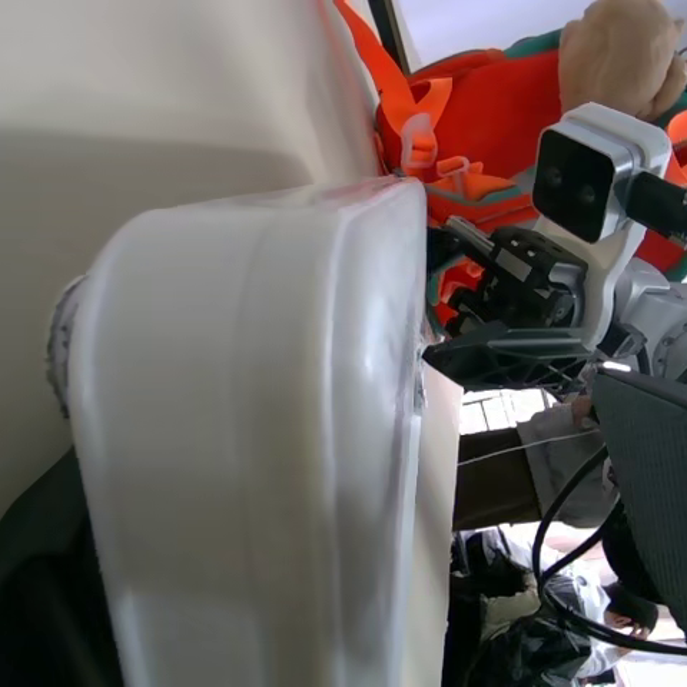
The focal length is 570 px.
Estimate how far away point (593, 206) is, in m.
0.230
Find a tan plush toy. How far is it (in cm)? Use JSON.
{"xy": [620, 63], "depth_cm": 35.9}
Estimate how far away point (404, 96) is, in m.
0.394
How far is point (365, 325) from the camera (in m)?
0.062
